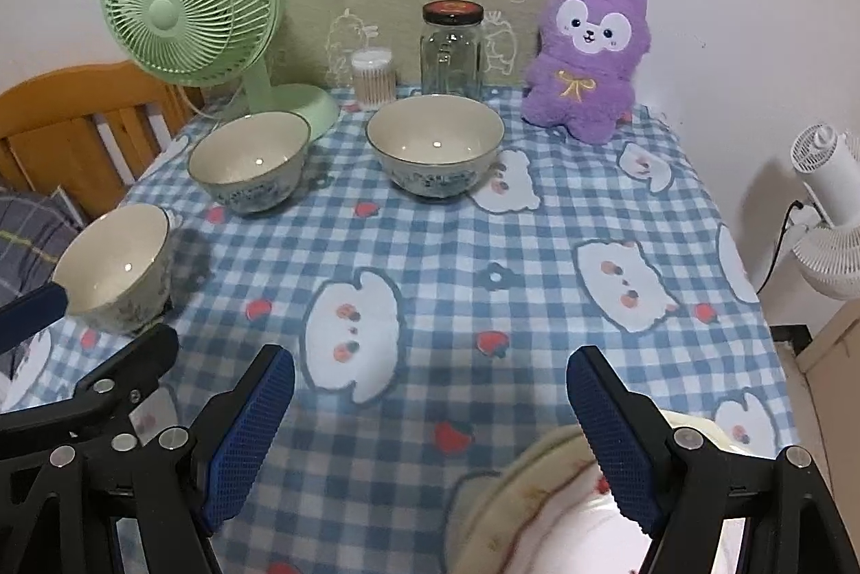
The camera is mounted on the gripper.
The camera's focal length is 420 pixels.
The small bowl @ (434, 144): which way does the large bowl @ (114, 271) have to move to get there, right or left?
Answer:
Right
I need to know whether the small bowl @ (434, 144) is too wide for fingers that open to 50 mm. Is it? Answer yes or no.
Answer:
Yes
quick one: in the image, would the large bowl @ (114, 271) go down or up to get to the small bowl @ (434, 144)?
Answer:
Up
